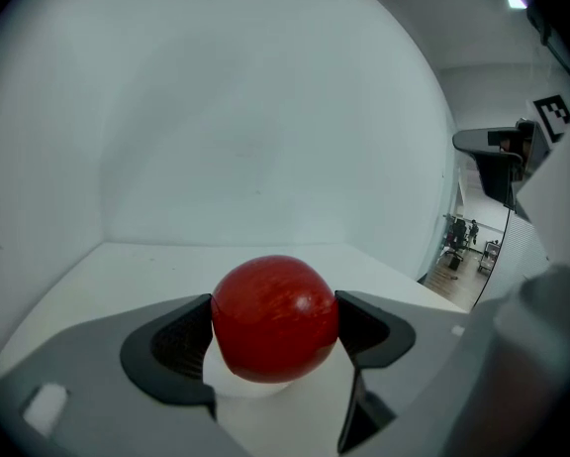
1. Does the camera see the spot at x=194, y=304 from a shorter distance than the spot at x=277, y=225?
Yes
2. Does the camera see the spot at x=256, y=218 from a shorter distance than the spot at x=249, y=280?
No
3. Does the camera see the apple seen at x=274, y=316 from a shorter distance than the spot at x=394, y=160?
Yes
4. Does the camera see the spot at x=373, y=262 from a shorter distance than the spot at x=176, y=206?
No
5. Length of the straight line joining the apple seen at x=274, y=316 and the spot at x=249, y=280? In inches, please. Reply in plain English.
In the real scene, the apple seen at x=274, y=316 and the spot at x=249, y=280 are separated by 0.9 inches, point to point.
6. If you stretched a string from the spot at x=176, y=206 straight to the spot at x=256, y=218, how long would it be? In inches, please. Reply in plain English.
The vector from the spot at x=176, y=206 to the spot at x=256, y=218 has a length of 8.4 inches.
